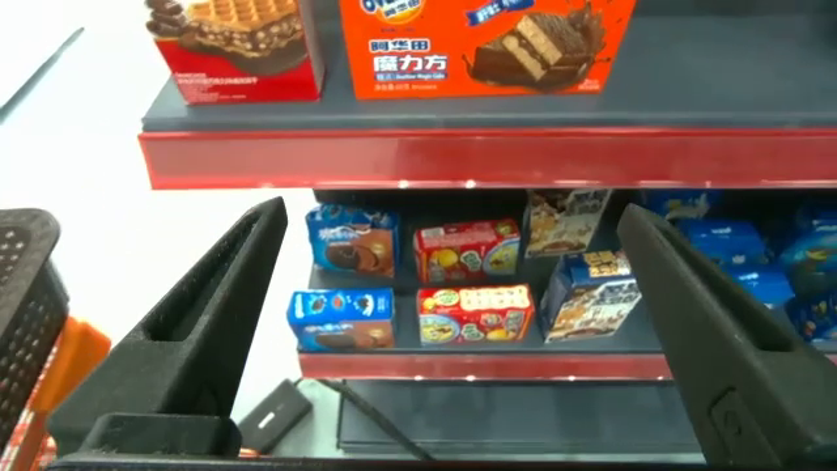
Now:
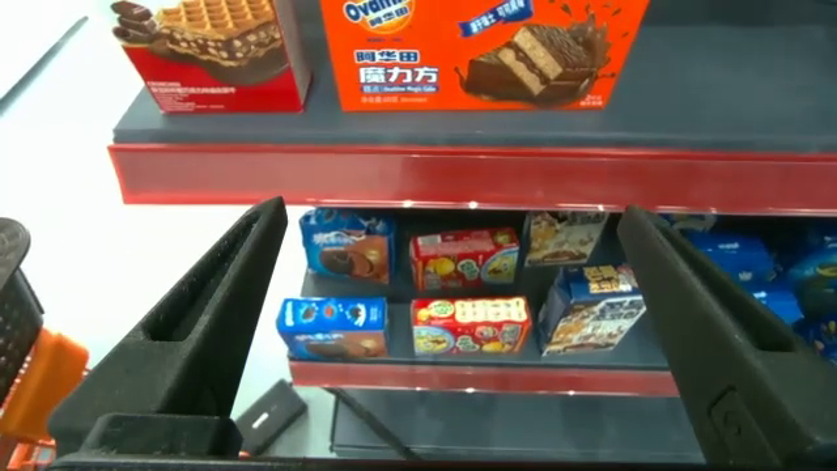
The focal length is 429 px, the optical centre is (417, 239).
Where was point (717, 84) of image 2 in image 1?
[705, 69]
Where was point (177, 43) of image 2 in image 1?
[204, 36]
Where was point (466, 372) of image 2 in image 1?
[467, 360]
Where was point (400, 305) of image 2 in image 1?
[405, 298]
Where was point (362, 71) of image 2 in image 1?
[376, 60]
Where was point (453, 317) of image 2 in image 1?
[458, 305]
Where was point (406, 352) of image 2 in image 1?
[412, 342]
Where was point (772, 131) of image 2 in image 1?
[757, 109]
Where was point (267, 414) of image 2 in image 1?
[273, 413]
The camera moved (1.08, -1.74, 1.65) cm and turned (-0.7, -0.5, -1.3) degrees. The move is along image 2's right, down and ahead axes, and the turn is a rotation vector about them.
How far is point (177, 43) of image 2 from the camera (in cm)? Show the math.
Same point in image 1: (204, 36)
Lens distortion: small
Without the rotation = (204, 36) rotated by (0.7, 0.5, 1.3) degrees = (212, 26)
Shift in x = 212 - 177 = 35 px
Pixels from centre = 212 - 417 = -205 px
Depth = (focal length × move right - pixels from centre × move ahead) / shift = (429 × 1.08 - (-205) × 1.65) / 35 = (463.32 - (-338.25)) / 35 = 801.57 / 35 = 22.9 cm
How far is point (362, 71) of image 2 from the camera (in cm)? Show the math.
Same point in image 1: (376, 60)
Lens distortion: small
Without the rotation = (376, 60) rotated by (0.7, 0.5, 1.3) degrees = (384, 53)
Shift in x = 384 - 362 = 22 px
Pixels from centre = 384 - 417 = -33 px
Depth = (focal length × move right - pixels from centre × move ahead) / shift = (429 × 1.08 - (-33) × 1.65) / 22 = (463.32 - (-54.45)) / 22 = 517.77 / 22 = 23.5 cm
